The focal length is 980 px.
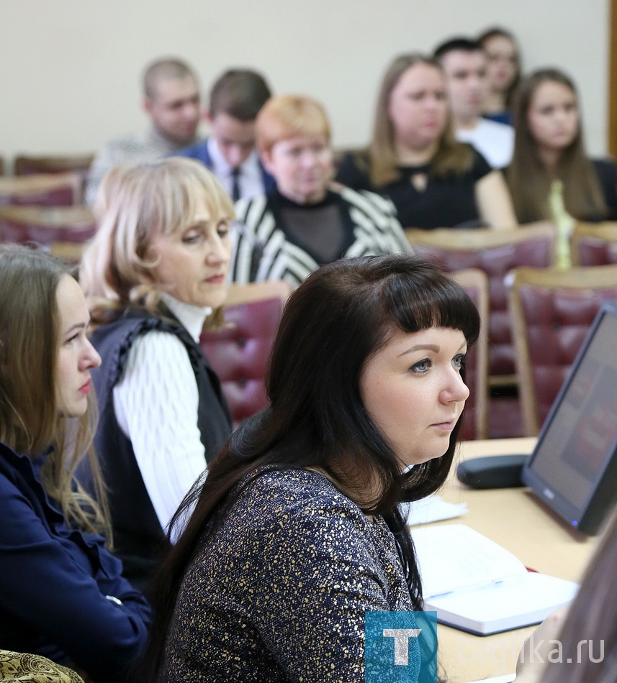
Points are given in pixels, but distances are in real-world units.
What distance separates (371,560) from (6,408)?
0.73 meters

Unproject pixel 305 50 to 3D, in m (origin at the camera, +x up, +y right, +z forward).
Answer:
(2.20, -0.02, 7.39)

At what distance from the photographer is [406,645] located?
112 cm

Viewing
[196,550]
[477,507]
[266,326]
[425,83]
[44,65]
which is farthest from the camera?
[44,65]

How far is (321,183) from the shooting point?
3.61 meters

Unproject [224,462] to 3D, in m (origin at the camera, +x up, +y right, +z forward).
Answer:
(-0.16, -0.11, 1.27)

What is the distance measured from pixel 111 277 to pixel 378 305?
106 cm

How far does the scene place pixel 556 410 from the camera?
2002mm

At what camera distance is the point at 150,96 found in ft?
19.5

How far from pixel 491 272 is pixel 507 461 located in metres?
1.61

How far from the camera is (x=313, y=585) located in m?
1.05

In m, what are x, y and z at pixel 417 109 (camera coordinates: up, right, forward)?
(1.01, 0.47, 4.25)

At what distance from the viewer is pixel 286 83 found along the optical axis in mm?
7387

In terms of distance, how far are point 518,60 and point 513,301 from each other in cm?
536

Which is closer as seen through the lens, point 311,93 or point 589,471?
point 589,471

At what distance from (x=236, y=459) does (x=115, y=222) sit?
40.8 inches

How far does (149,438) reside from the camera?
6.13ft

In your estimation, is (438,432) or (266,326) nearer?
(438,432)

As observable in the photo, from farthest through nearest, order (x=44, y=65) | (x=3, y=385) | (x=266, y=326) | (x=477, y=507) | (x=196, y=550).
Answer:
(x=44, y=65) → (x=266, y=326) → (x=477, y=507) → (x=3, y=385) → (x=196, y=550)

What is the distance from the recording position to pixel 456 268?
350cm

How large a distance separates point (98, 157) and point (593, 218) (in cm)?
310

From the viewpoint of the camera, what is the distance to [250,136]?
15.9 ft

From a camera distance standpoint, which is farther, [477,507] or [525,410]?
[525,410]
